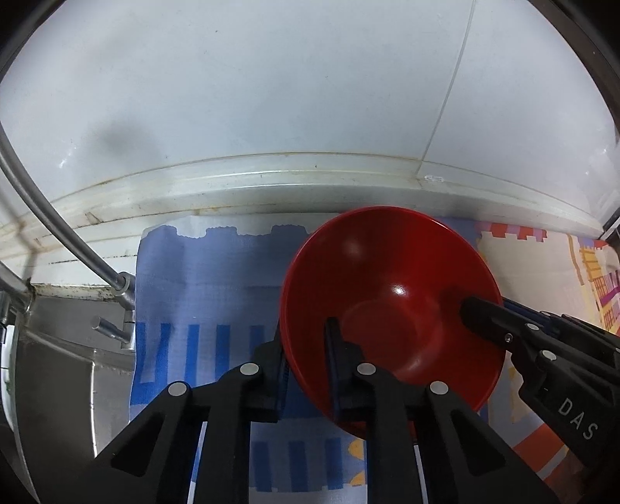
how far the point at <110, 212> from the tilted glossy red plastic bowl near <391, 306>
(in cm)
about 25.3 cm
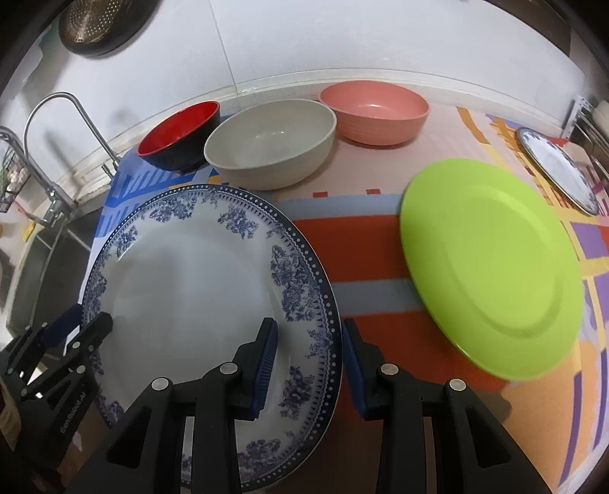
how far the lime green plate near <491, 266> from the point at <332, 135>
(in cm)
about 17.5 cm
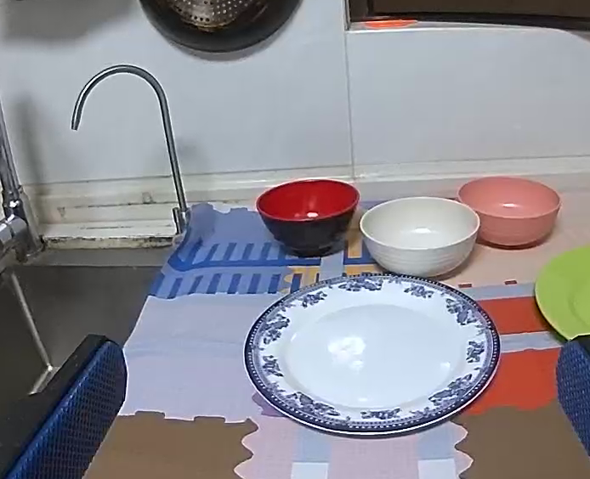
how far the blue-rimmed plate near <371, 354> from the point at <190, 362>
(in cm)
about 16.4 cm
